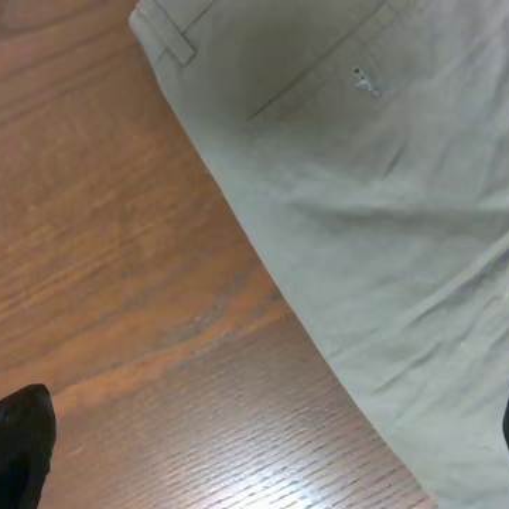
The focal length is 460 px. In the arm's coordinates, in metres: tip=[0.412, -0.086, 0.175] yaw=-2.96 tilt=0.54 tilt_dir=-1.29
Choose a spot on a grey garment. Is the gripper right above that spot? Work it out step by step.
Grey garment: at (482, 209)
Going straight down, the gripper lands at: (296, 343)
Gap right in the picture ≈ 0.103 m
Gap up in the picture ≈ 0.075 m
Picture right, in the arm's axes = (cos(yaw), sin(yaw)) = (cos(-2.96), sin(-2.96)) = (-0.984, -0.181)
Picture up, in the arm's axes = (-sin(yaw), cos(yaw)) = (0.181, -0.984)
Move = gap right × picture right + gap up × picture up = 0.103 × (-0.984, -0.181) + 0.075 × (0.181, -0.984) = (-0.088, -0.092) m
Goal = tip + move = (0.412, -0.086) + (-0.088, -0.092) = (0.324, -0.178) m
Distance to move = √((-0.088)² + (-0.092)²) = 0.127 m
Lined up (within 0.02 m)? 0.127 ≥ 0.02, so no
